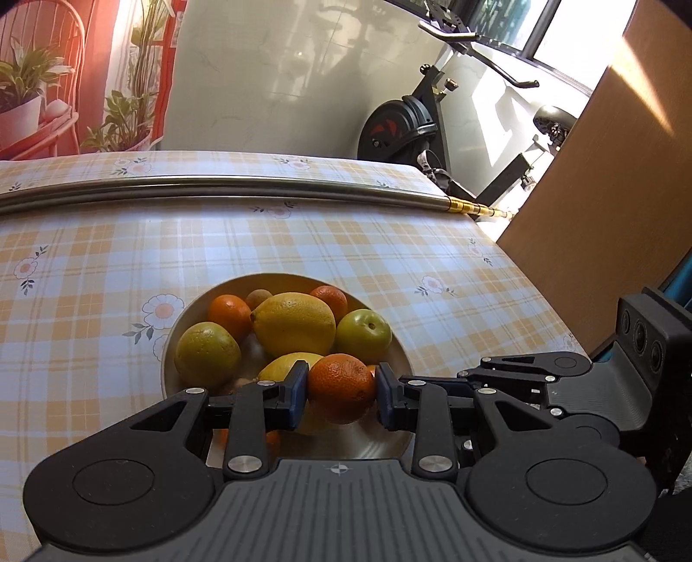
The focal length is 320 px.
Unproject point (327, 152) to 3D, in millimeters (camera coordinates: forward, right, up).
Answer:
(1624, -65, 749)

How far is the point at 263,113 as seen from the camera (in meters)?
1.312

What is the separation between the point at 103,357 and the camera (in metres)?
0.202

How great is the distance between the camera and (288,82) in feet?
4.077

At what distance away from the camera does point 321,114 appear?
4.714 ft

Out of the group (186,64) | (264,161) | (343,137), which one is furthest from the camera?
(343,137)

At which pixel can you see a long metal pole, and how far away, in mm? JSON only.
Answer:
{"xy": [259, 188], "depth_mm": 400}

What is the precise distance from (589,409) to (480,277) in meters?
0.349

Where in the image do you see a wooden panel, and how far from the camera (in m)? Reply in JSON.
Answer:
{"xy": [605, 194], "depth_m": 0.395}

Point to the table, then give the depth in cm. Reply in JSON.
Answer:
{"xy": [302, 242], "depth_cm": 38.0}

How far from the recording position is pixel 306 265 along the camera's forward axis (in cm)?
35.3

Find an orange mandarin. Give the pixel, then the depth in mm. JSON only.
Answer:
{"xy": [341, 380], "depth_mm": 126}

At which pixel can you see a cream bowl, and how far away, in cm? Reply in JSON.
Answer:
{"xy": [190, 311], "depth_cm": 23.2}

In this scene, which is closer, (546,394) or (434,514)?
(434,514)

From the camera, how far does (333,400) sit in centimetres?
12.5

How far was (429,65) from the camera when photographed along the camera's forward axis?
3.490 feet

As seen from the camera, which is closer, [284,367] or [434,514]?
[434,514]

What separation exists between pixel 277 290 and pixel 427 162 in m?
0.815

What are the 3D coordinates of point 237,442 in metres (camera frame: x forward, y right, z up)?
(0.068, -0.024, -0.035)

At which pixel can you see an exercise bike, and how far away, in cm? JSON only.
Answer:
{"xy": [406, 129], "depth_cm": 121.4}

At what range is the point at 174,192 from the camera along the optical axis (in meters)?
0.348

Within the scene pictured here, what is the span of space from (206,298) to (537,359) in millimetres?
262

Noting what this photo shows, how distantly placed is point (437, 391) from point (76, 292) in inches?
11.98
